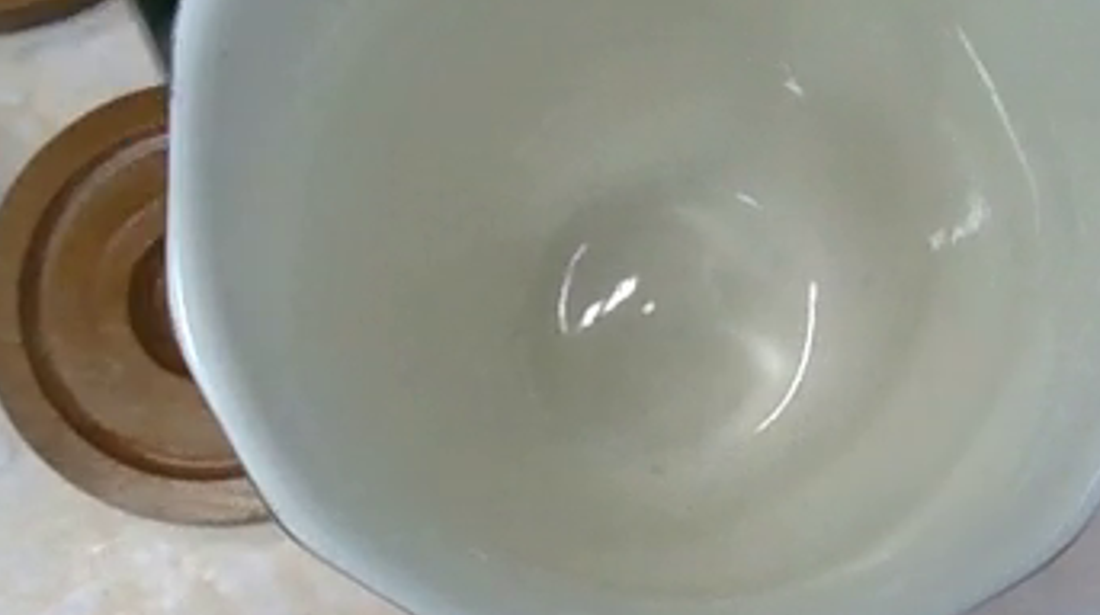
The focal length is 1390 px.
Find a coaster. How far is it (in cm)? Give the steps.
Pixel: (84, 360)
Opposite edges: (51, 140), (145, 513)
Span in pixels = √((145 - 51)² + (513 - 140)²) = 385 px
Real span ≈ 9.4 cm
Distance = focal length · real span / span in pixels = 1390 · 9.4 / 385 = 33.9 cm
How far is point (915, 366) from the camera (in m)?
0.13
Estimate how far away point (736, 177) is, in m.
0.14
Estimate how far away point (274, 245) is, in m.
0.11
